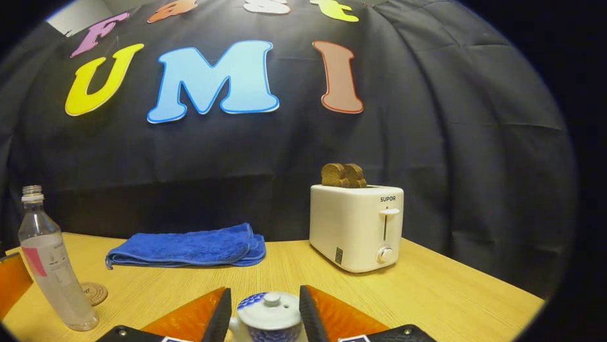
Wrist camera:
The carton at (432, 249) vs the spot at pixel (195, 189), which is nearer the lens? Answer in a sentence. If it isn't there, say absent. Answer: absent
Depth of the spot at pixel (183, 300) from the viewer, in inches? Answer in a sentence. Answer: I'd estimate 8.2 inches.
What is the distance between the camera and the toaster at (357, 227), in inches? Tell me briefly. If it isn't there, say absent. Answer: Roughly 12.9 inches from the viewpoint.
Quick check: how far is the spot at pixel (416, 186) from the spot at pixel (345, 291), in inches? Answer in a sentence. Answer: My estimate is 19.2 inches.
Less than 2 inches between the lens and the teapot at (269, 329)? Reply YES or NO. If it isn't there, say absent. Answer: NO.
